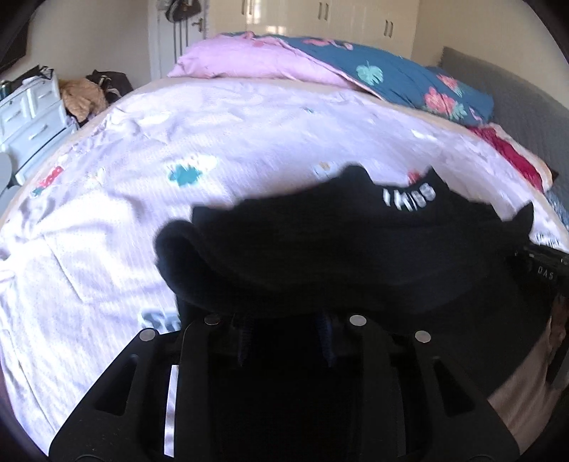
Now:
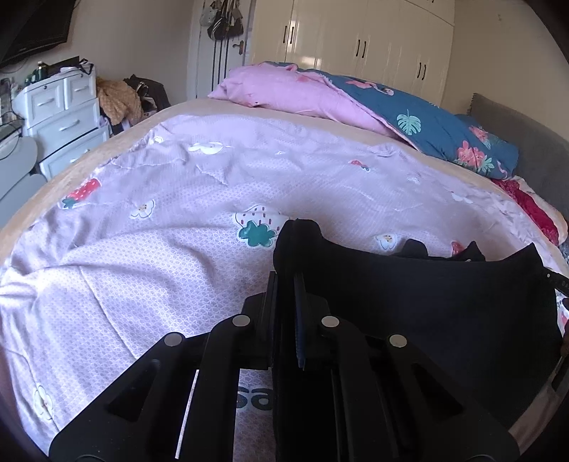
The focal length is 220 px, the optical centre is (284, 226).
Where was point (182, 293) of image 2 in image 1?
[118, 233]
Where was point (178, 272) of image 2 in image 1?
[115, 217]
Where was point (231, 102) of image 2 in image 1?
[189, 77]
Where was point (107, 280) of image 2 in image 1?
[63, 238]
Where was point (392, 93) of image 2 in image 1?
[351, 48]
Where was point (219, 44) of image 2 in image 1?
[178, 25]
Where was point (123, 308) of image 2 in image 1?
[73, 257]
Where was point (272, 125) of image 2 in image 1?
[218, 87]
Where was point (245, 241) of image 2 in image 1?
[175, 182]
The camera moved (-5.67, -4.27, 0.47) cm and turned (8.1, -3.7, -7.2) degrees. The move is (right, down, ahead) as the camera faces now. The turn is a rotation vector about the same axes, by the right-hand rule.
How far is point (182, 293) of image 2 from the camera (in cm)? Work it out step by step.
In image 1: (118, 233)
Lens distortion: too large to triangulate
Estimated depth ≈ 15.4 cm
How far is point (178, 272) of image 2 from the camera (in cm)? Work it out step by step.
In image 1: (115, 217)
Lens distortion: too large to triangulate
Estimated depth ≈ 16.4 cm
